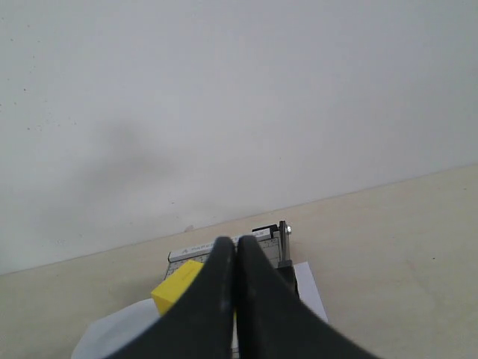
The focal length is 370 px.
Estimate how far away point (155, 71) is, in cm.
61.5
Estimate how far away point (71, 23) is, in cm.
59.6
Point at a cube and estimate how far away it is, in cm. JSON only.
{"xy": [175, 288], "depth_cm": 39.6}
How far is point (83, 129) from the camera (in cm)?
66.6
